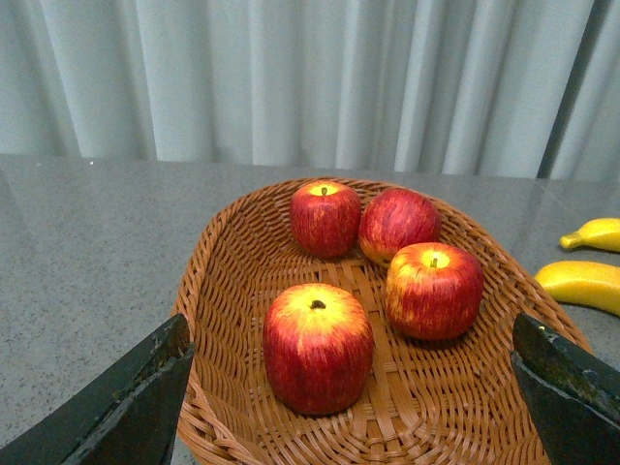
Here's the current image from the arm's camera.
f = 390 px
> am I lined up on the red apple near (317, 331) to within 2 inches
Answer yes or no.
no
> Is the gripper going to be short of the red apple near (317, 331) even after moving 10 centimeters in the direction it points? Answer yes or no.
no
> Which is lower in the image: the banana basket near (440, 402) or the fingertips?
the banana basket near (440, 402)
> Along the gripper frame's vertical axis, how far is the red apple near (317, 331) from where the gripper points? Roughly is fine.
3 inches down
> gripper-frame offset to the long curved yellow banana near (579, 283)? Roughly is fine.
9 inches right; 5 inches down; 8 inches forward
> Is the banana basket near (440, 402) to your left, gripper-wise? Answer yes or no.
no
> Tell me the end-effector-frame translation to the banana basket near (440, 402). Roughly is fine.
3 inches right; 6 inches down; 3 inches forward
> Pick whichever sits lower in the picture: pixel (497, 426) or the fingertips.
pixel (497, 426)
